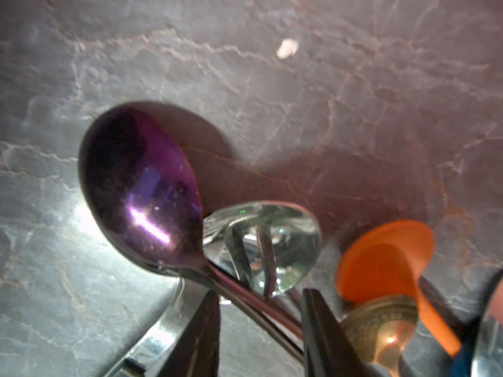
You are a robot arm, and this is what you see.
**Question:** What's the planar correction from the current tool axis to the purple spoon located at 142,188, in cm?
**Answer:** 4.0 centimeters left, 3.7 centimeters up

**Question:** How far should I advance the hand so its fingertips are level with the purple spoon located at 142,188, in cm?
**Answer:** 1.4 centimeters

